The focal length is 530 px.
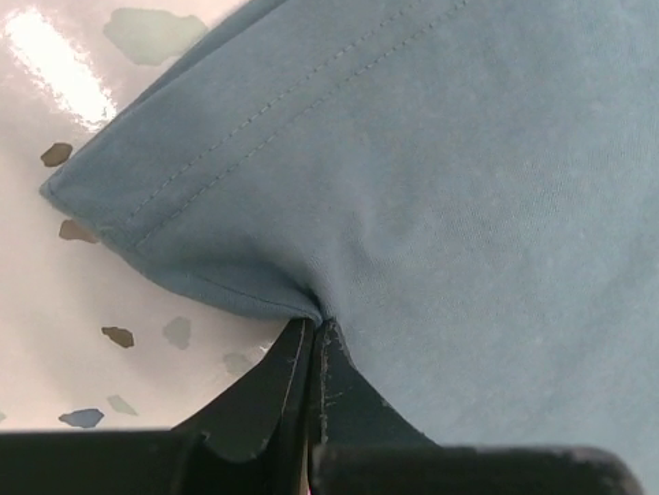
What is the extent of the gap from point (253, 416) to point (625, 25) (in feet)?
0.438

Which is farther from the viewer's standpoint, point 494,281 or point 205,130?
point 494,281

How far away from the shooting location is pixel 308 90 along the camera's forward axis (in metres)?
0.129

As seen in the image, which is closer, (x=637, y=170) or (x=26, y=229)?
(x=26, y=229)

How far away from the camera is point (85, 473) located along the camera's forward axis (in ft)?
0.107

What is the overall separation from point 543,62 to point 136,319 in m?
0.126

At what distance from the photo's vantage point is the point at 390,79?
13.1 centimetres

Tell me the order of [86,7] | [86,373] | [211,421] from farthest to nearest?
[86,373] > [86,7] > [211,421]

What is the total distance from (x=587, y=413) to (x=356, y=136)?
0.124 meters

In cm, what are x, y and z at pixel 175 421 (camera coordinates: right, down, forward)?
(-4.4, 5.0, 15.5)

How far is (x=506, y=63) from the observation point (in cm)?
13.4

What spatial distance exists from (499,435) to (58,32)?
17.0 cm

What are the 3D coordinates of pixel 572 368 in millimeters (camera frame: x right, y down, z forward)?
(79, 39, 169)

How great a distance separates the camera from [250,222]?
135mm

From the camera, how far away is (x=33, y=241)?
0.132m

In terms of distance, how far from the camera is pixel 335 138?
0.133m

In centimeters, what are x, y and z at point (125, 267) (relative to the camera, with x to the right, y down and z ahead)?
(-5.2, 0.5, 13.7)

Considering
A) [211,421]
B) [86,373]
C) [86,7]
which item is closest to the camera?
[211,421]

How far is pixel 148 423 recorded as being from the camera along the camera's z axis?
15.4 centimetres

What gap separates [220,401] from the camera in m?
0.090

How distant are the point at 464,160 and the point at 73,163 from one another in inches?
3.82

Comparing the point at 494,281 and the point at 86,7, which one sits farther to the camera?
the point at 494,281

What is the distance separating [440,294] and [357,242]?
0.031m
